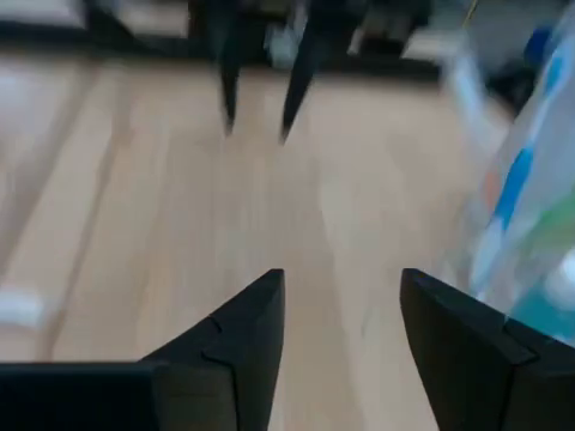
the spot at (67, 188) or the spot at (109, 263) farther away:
The spot at (67, 188)
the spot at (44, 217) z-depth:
0.31 m
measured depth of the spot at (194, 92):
0.47 m
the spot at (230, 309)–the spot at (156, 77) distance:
0.47 m
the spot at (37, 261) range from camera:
0.28 m
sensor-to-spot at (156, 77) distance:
0.48 m
